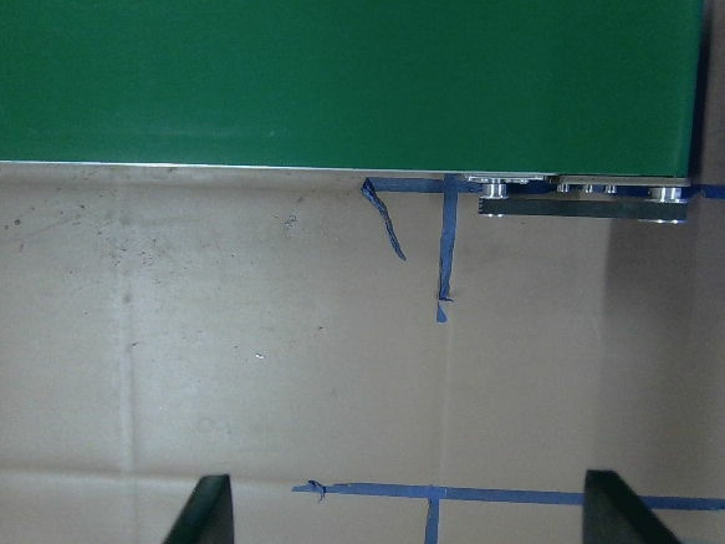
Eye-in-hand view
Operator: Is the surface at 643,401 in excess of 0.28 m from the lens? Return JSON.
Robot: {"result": true}
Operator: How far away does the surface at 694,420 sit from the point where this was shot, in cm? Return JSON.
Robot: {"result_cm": 43.6}
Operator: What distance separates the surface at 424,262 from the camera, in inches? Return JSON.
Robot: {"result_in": 17.0}
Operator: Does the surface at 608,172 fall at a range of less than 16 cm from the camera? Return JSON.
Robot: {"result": false}
